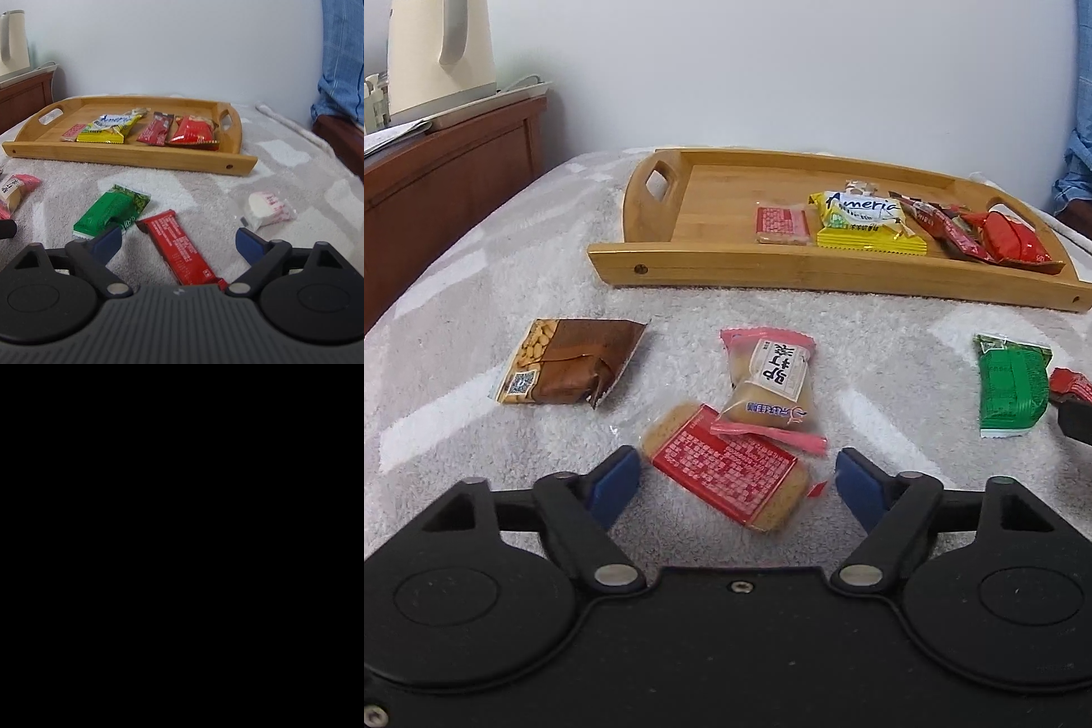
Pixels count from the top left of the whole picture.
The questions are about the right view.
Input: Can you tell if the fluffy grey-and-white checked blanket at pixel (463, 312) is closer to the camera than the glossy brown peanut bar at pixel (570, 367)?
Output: No.
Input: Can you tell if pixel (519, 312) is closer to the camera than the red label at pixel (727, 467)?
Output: No.
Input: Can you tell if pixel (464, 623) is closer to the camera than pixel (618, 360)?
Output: Yes.
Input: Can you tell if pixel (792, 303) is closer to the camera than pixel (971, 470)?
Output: No.
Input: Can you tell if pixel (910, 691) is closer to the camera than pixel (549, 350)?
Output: Yes.
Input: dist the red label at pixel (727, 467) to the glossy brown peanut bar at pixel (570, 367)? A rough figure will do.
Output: 3 inches.
